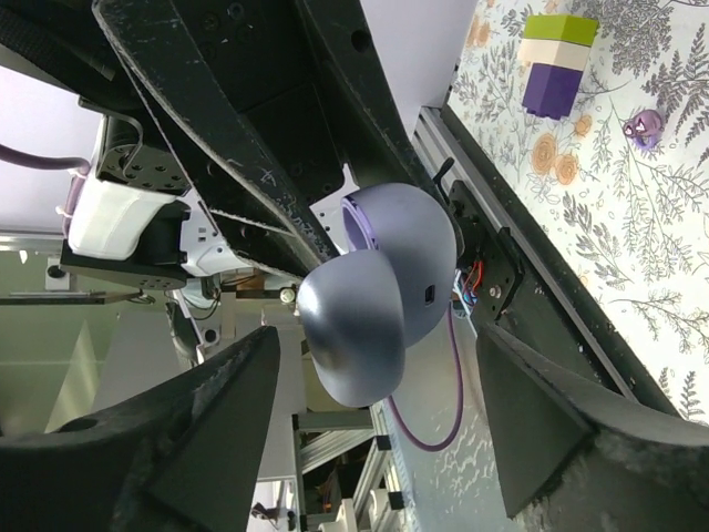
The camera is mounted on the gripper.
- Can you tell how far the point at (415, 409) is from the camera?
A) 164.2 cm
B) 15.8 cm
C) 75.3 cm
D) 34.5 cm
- C) 75.3 cm
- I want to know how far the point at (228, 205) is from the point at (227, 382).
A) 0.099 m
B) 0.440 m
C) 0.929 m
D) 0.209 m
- A) 0.099 m
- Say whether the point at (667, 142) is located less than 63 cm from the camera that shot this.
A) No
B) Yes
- B) Yes
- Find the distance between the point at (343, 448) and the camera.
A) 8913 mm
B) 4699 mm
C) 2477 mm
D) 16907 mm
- C) 2477 mm
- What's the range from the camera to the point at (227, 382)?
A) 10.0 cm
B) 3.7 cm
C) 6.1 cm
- A) 10.0 cm
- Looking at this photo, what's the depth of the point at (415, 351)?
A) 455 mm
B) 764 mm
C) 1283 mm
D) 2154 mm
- B) 764 mm
